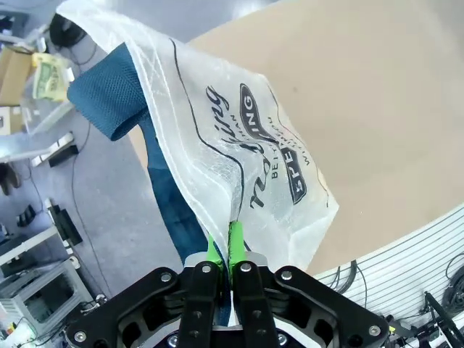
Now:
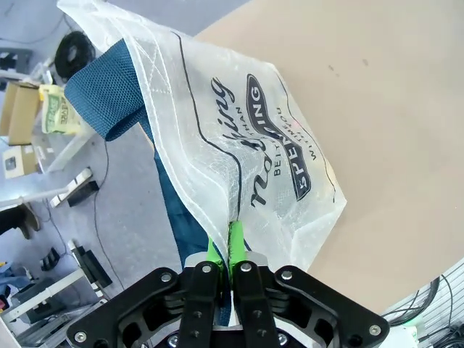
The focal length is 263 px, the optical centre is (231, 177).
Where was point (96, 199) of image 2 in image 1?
[74, 162]
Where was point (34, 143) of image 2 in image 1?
[22, 105]
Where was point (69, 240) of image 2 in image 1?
[46, 198]
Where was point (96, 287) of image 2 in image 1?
[67, 244]
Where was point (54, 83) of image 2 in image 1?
[47, 50]
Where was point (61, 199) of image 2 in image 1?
[42, 159]
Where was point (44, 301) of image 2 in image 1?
[17, 257]
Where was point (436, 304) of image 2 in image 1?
[358, 292]
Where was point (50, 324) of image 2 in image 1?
[21, 279]
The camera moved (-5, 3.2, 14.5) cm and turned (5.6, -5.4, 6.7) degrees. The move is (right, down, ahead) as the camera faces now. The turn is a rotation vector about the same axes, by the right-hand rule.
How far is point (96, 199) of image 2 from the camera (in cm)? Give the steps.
Match in image 1: (74, 162)
Lens distortion: too large to triangulate
Depth by eye ~ 149.4 cm
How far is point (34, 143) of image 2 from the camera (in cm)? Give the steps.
Match in image 1: (22, 105)
Lens distortion: too large to triangulate
Depth by eye ~ 135.1 cm
